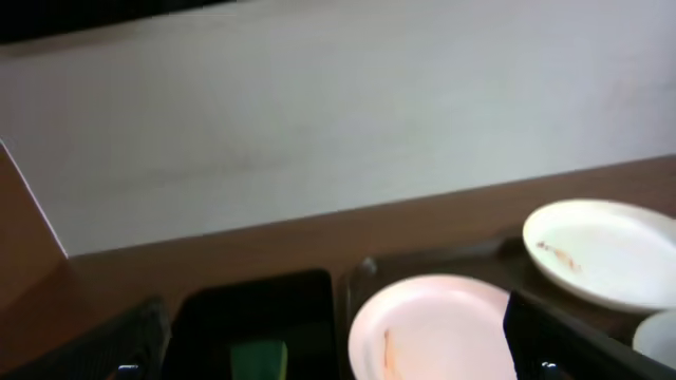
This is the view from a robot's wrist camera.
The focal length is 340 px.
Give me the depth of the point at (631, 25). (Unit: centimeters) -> Roughly 55.7 cm from the viewpoint.
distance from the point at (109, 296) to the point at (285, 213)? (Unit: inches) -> Roughly 12.3 in.
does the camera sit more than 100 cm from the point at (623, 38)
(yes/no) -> No.
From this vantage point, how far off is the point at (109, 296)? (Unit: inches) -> The camera is 20.9 in from the point at (109, 296).
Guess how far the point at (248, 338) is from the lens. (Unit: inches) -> I'd estimate 15.7 in.
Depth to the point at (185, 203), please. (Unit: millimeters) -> It's 647 mm away.
